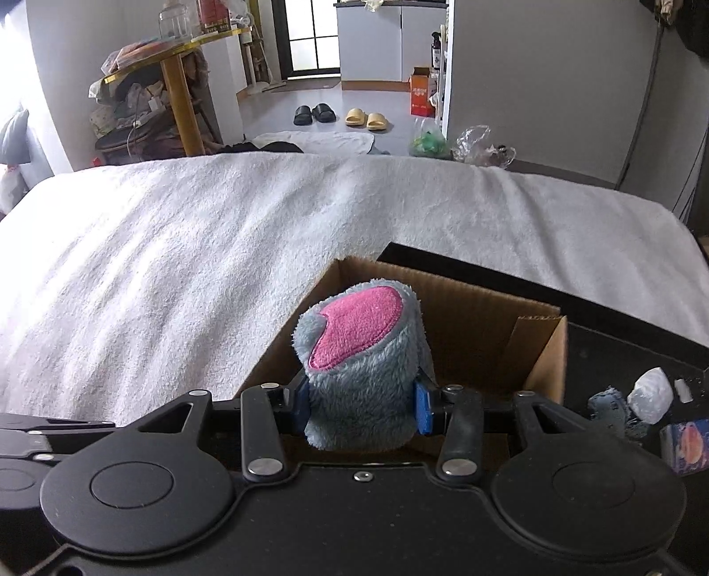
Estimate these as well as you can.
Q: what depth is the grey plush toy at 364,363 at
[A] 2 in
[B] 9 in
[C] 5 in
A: C
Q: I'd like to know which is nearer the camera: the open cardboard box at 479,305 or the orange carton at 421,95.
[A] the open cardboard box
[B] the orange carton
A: A
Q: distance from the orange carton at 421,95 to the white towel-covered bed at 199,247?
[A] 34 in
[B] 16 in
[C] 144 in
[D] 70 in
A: D
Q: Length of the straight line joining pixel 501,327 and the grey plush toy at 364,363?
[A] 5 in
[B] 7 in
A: A
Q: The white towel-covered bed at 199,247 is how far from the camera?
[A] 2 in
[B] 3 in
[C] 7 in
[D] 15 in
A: D
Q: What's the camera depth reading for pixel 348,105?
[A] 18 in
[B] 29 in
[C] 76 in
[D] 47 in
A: C
